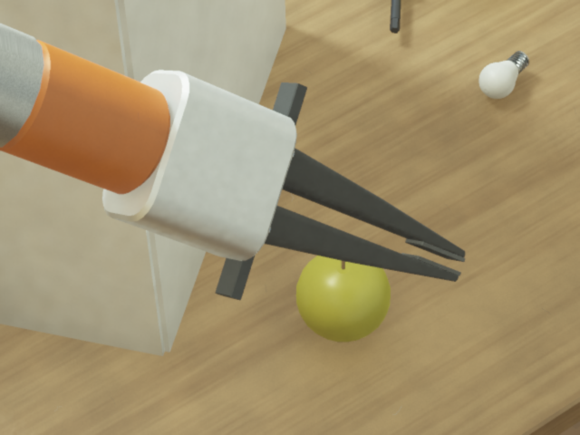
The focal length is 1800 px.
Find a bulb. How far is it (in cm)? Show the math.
Location: (502, 75)
Opposite edges: (499, 62), (512, 89)
Span in the image = √((512 - 499)² + (89 - 62)²) = 30 px
Real span ≈ 2.2 cm
Depth = focal length · real span / span in the image = 1800 · 2.2 / 30 = 132.0 cm
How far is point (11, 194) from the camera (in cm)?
108.3
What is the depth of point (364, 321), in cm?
114.9
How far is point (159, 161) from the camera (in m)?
0.732
